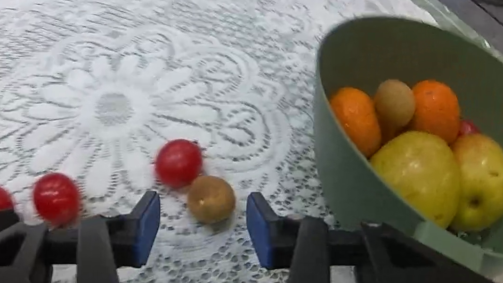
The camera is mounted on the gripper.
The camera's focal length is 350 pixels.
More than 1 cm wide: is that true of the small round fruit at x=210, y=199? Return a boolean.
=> true
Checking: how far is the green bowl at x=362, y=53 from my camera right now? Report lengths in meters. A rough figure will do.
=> roughly 0.23 m
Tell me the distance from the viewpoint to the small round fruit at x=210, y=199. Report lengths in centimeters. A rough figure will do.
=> roughly 19 cm
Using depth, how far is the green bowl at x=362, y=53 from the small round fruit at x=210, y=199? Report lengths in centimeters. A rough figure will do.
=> roughly 15 cm
